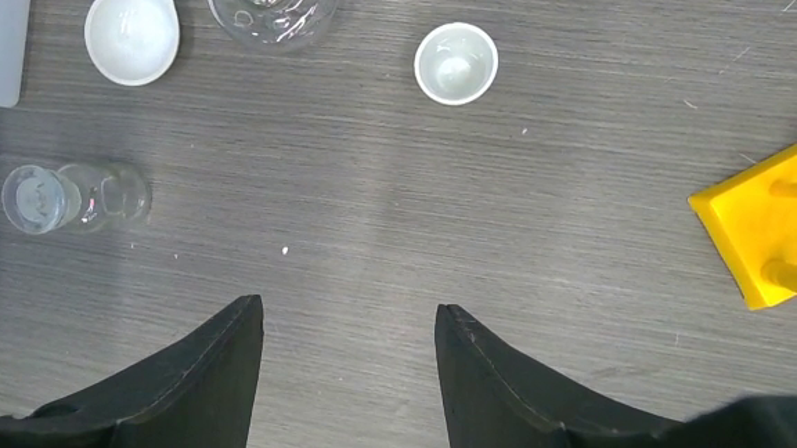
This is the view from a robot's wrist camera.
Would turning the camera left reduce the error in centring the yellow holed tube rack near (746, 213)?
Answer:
No
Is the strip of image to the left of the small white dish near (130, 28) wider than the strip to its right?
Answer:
No
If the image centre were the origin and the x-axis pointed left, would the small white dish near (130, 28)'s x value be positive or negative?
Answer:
Positive
